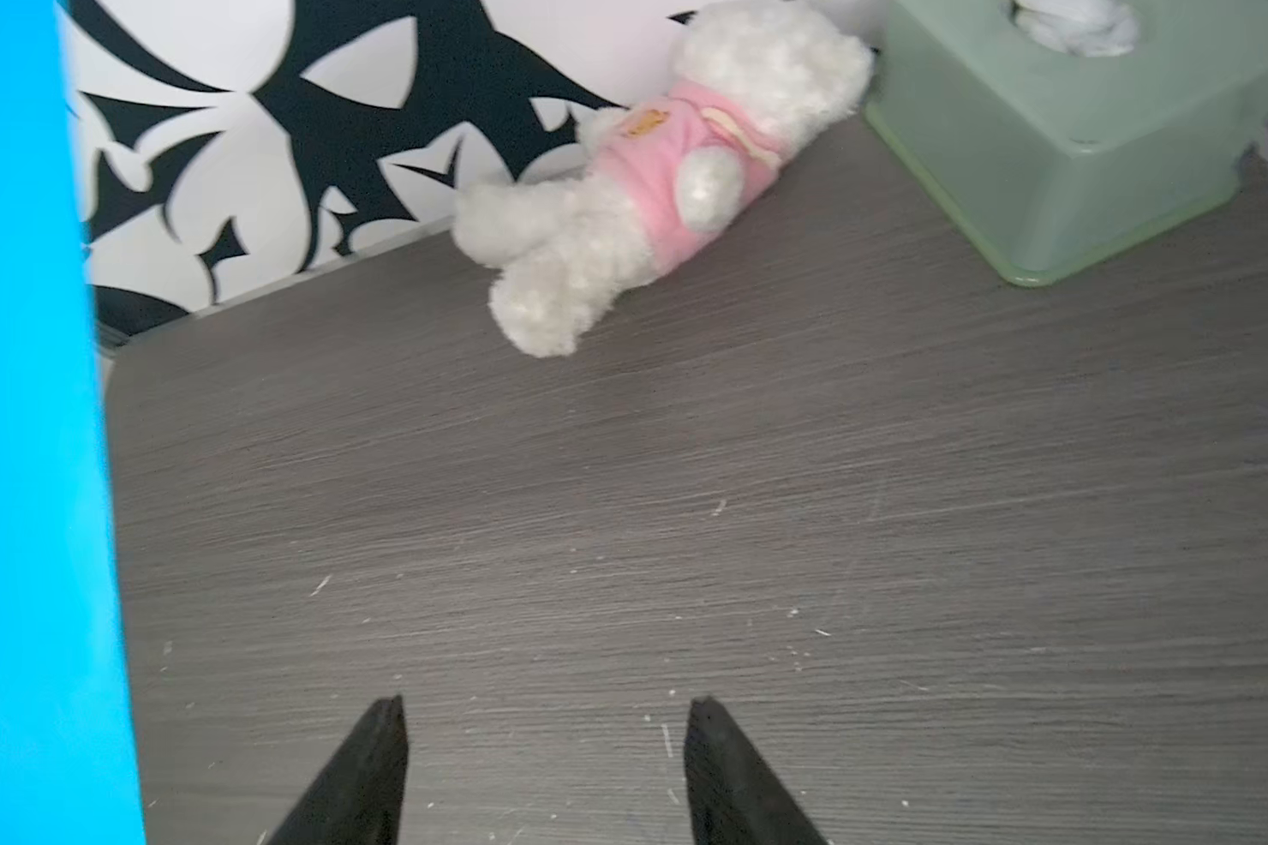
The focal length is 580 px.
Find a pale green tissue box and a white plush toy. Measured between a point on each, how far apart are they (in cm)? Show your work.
Pale green tissue box: at (1062, 152), depth ≈ 28.8 cm
White plush toy: at (583, 237), depth ≈ 38.0 cm
Difference in the image plane ≈ 23.7 cm
Depth difference = 38.0 − 28.8 = 9.2 cm
Total distance = √(difference in the image plane² + depth difference²) = √(23.7² + 9.2²) = 25.4 cm
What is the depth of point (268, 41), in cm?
47.2
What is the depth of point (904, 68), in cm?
37.5
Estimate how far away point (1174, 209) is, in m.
0.317
